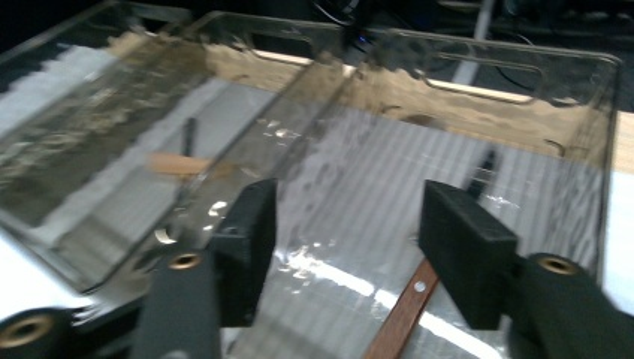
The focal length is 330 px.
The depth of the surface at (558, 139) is 0.245 m.
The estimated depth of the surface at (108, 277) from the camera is 0.156 m.
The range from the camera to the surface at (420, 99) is 0.286 m.
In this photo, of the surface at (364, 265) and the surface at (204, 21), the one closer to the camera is the surface at (364, 265).
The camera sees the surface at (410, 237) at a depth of 0.225 m.
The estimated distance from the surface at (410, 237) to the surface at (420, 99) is 0.129 m.
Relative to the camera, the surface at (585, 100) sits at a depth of 0.220 m.
